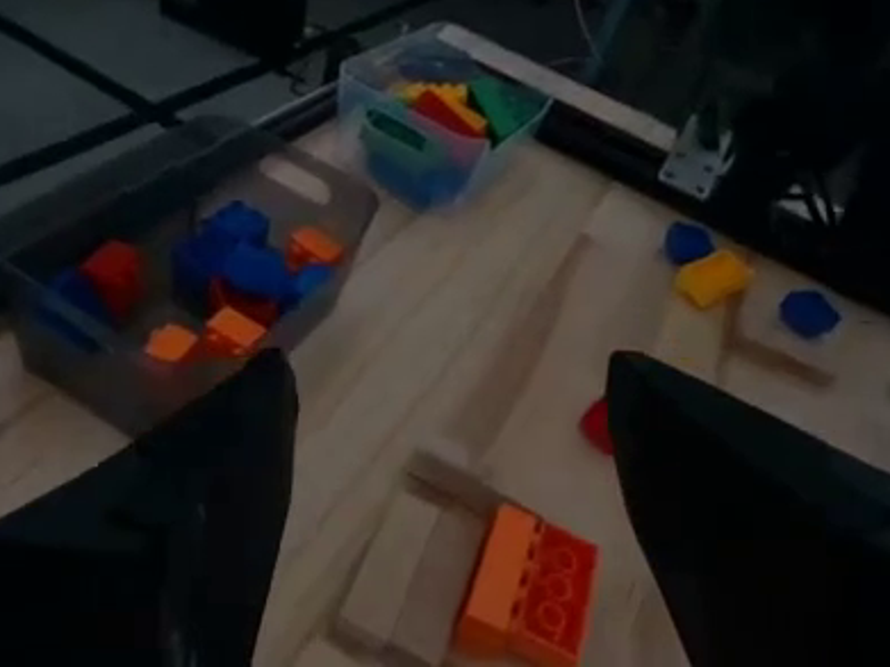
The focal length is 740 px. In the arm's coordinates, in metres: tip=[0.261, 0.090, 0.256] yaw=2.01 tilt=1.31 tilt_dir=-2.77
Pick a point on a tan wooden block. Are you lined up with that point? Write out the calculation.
Tan wooden block: pixel (397, 545)
Where the gripper would land if lowered straight down: below the image
Error right in the image ≈ 0.054 m
Error up in the image ≈ 0.133 m
Image right, in the arm's axes = (cos(yaw), sin(yaw)) = (cos(2.01), sin(2.01)) = (-0.425, 0.905)
Image up, in the arm's axes = (-sin(yaw), cos(yaw)) = (-0.905, -0.425)
Move = error right * image right + error up * image up = 0.054 * (-0.425, 0.905) + 0.133 * (-0.905, -0.425) = (-0.143, -0.008) m
New position = tip + move = (0.261, 0.090) + (-0.143, -0.008) = (0.118, 0.082) m
Distance to move = sqrt((-0.143)^2 + (-0.008)^2) = 0.143 m
Lined up (within 0.02 m)? 0.143 >= 0.02, so no
